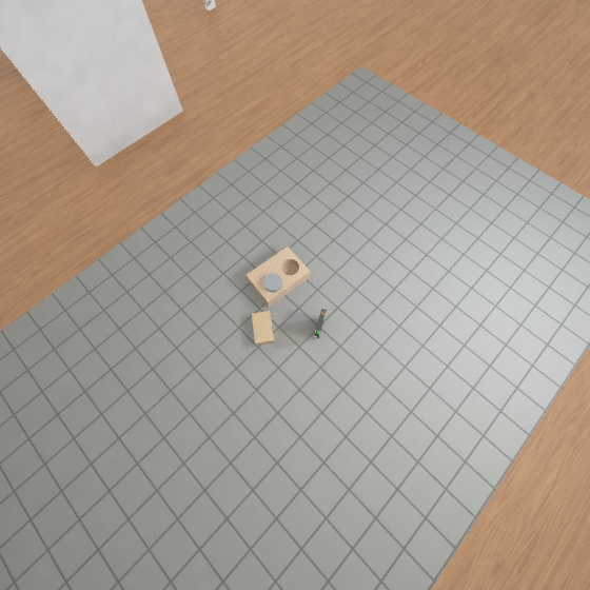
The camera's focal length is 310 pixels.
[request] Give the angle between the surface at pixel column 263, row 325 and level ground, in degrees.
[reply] 0
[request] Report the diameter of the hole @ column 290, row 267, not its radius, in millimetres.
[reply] 37
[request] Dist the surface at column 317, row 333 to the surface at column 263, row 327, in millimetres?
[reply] 104
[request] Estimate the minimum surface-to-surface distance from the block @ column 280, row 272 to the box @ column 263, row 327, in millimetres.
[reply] 14
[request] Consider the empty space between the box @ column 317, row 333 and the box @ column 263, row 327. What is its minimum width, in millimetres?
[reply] 77
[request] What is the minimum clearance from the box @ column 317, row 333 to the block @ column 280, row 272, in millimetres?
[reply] 81
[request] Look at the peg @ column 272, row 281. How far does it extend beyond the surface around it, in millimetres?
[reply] 9
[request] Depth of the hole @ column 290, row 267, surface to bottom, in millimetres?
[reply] 20
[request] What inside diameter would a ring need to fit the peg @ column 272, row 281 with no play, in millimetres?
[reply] 37
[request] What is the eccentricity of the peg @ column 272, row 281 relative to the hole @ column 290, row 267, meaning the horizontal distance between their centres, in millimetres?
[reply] 49
